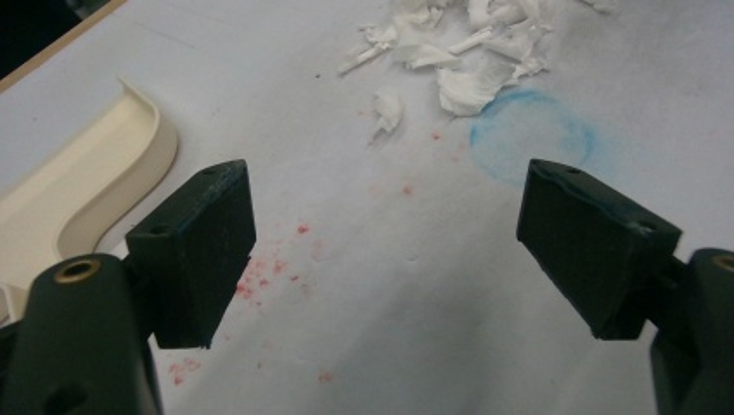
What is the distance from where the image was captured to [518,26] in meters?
0.18

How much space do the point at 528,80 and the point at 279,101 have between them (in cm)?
12.6

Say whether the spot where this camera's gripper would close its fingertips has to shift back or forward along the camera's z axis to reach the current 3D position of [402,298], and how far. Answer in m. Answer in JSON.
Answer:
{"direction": "forward", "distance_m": 0.021}

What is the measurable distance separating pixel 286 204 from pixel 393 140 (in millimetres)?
55

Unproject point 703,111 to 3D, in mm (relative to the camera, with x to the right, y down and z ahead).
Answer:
(122, -35, 135)

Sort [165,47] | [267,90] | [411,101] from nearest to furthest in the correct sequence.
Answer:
[411,101], [267,90], [165,47]

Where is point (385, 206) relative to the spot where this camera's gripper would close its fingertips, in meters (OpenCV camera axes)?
(0.002, 0.004, 0.043)

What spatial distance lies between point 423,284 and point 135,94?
20.1 centimetres

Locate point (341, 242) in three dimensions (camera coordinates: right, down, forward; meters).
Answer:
(-0.010, 0.014, 0.147)

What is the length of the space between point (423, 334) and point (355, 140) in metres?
0.09

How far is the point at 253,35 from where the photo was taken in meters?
0.25

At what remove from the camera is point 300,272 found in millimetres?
145

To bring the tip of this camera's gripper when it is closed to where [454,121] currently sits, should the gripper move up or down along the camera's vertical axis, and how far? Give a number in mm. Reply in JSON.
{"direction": "up", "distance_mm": 33}

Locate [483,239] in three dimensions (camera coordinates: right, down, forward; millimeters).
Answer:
(41, 11, 132)

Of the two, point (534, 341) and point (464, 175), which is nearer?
point (534, 341)

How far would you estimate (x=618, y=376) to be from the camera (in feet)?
0.33

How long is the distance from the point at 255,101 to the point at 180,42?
11.5 centimetres

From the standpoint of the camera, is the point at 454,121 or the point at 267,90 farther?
the point at 267,90

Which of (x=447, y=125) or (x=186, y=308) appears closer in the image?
(x=186, y=308)

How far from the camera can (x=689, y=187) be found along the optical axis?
122 mm

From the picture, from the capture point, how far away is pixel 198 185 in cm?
9.1

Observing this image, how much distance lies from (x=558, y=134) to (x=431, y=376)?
103mm

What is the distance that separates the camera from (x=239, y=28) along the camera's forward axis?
0.26 metres

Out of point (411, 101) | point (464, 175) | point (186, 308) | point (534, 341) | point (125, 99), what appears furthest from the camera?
point (125, 99)

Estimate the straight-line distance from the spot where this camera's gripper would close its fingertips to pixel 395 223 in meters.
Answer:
0.04

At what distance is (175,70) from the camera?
25.5cm

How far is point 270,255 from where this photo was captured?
153mm
